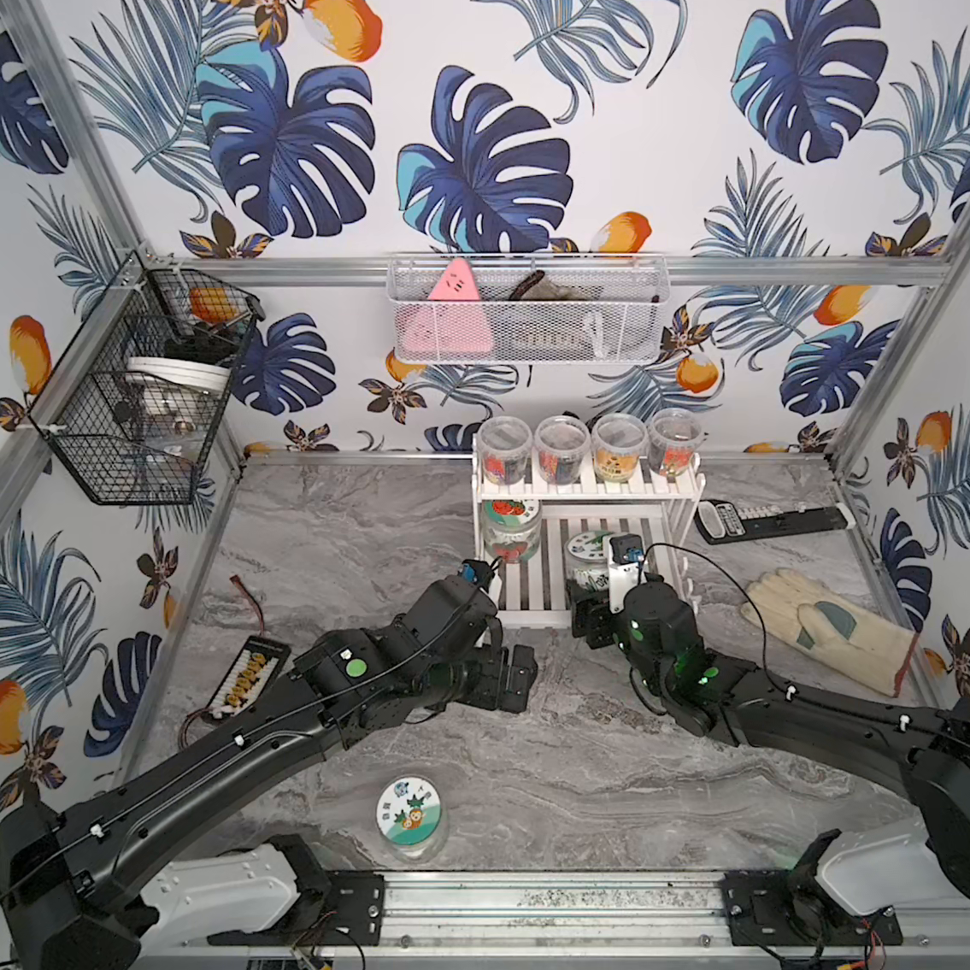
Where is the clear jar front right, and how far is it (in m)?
(620, 441), 0.792 m
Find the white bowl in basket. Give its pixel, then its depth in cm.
(186, 379), 80.9 cm
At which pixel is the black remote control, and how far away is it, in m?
(715, 520), 1.137 m
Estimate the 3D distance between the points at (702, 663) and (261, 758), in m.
0.451
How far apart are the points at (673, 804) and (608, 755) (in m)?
0.101
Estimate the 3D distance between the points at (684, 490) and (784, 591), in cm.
34.9
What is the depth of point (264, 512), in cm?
116.7
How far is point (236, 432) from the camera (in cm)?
123.1
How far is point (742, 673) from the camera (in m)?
0.635
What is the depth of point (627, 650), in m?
0.729
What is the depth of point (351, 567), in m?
1.083
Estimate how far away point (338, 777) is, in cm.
86.4
